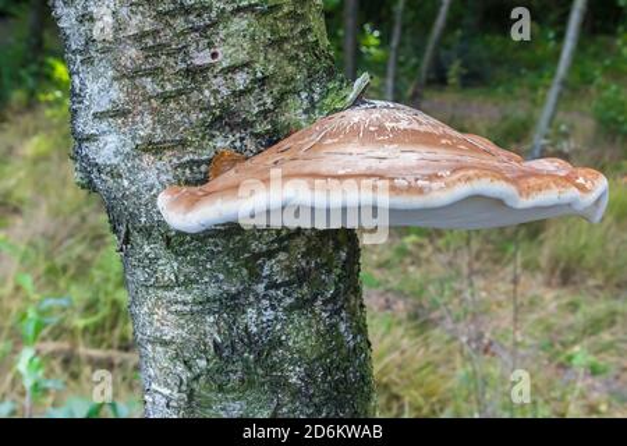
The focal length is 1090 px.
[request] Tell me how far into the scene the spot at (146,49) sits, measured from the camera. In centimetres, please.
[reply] Its depth is about 58.3 centimetres.
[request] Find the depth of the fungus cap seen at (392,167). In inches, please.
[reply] 20.4 inches or so.
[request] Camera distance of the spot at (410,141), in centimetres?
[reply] The camera is 55.3 centimetres from the spot at (410,141).
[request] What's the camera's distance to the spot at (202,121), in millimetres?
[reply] Its depth is about 587 millimetres.
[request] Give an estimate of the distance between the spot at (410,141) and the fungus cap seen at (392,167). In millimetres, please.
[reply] Straight line: 39 millimetres.
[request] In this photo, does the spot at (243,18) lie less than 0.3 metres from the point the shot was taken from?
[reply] No
